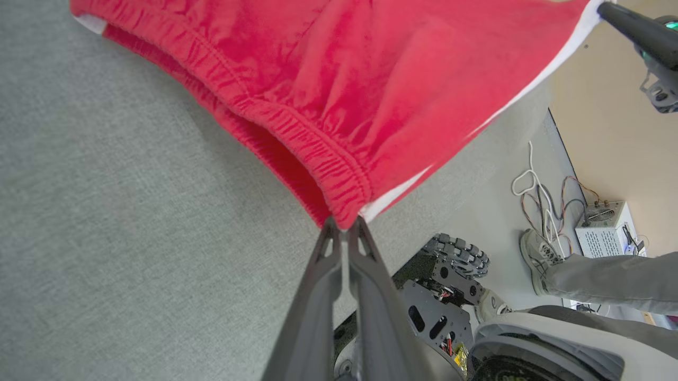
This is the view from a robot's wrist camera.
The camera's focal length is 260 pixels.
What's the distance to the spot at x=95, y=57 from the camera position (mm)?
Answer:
~160 mm
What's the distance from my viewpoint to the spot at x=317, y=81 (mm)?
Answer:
~170 mm
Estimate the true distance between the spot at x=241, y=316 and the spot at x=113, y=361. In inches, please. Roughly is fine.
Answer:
~3 in
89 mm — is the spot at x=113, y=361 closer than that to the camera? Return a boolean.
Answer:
False
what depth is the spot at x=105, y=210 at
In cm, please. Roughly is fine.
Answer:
~15 cm
